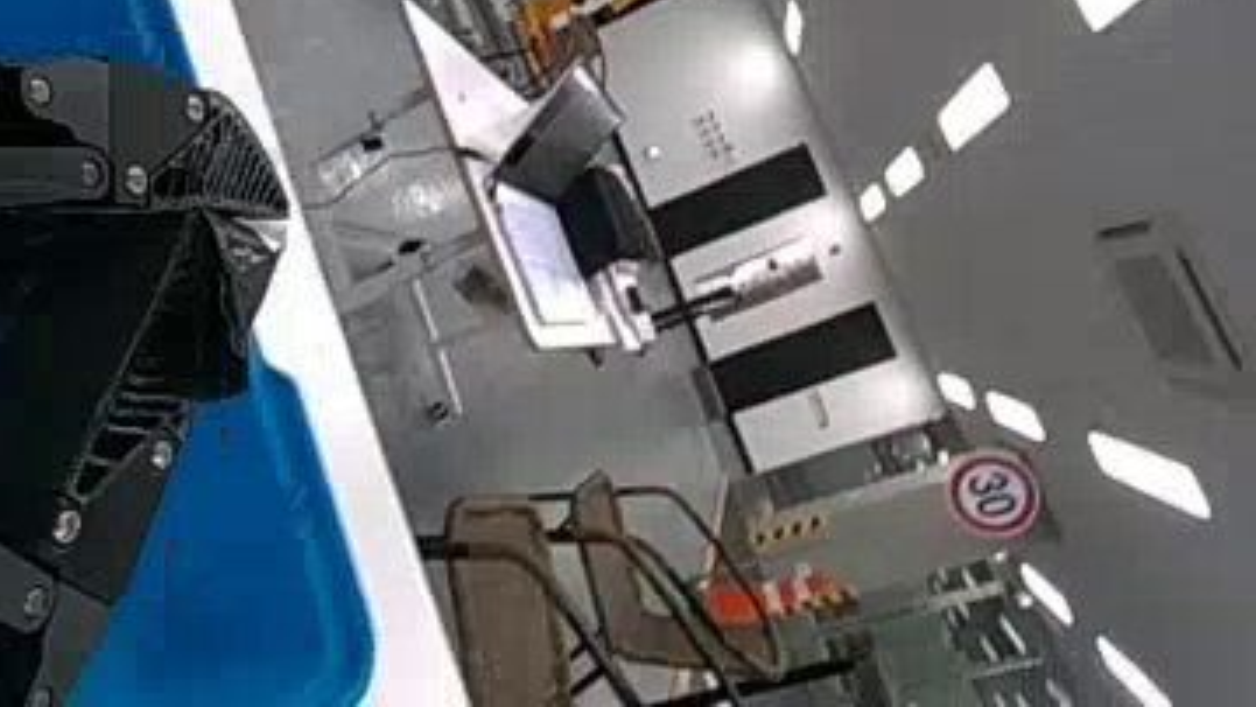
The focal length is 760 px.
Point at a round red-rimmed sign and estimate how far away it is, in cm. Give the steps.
Location: (991, 484)
Endpoints: (949, 495), (1040, 495)
Apparent size = 1040 − 949 = 91 px
True size ≈ 48.9 cm
Distance from the camera = focal length × true size ÷ apparent size = 760 × 48.9 ÷ 91 = 408.4 cm
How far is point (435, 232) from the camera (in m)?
3.097
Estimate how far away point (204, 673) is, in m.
0.274
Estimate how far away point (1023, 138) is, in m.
4.351
